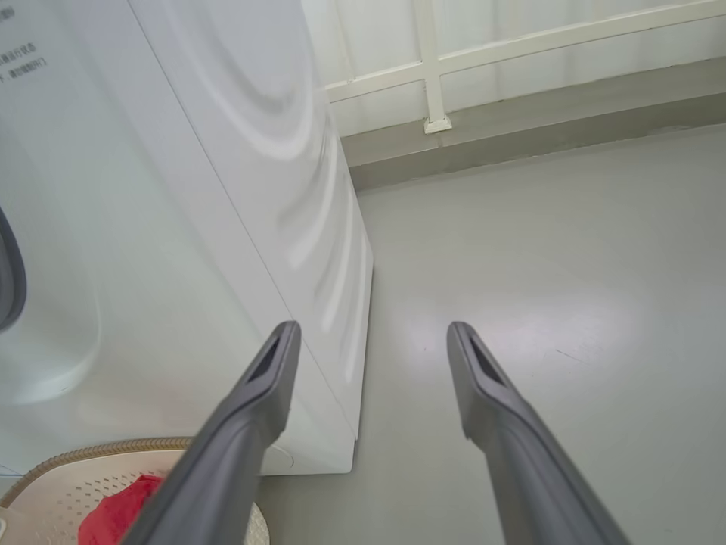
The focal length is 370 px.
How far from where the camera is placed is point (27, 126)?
18.6 cm

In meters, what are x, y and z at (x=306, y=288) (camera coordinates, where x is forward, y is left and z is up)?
(0.382, 0.059, -0.016)

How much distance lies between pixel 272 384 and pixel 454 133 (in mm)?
1107

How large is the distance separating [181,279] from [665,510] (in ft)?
1.65

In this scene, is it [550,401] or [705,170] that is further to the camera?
[705,170]

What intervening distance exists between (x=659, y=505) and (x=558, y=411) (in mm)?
136

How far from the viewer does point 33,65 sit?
169mm

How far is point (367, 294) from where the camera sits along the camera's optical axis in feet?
2.29

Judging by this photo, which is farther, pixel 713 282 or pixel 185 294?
pixel 713 282

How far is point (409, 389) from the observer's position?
54.3cm

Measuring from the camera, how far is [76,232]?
0.23 metres

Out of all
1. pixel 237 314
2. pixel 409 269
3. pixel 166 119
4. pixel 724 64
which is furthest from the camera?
pixel 724 64

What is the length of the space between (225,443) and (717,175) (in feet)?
3.40

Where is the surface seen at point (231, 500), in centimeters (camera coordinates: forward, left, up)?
(6.0, 2.3, -3.9)

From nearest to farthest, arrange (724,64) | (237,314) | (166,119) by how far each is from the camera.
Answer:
(166,119) < (237,314) < (724,64)

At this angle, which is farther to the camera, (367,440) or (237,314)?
(367,440)

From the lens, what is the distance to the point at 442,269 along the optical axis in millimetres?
744

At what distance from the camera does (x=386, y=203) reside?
1.01 m

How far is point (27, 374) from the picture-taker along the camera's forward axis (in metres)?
0.36

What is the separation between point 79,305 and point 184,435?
0.599ft

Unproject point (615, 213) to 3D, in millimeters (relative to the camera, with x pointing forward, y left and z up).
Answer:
(743, -496, 115)

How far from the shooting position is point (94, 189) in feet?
0.68

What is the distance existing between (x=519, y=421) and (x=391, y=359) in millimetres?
536
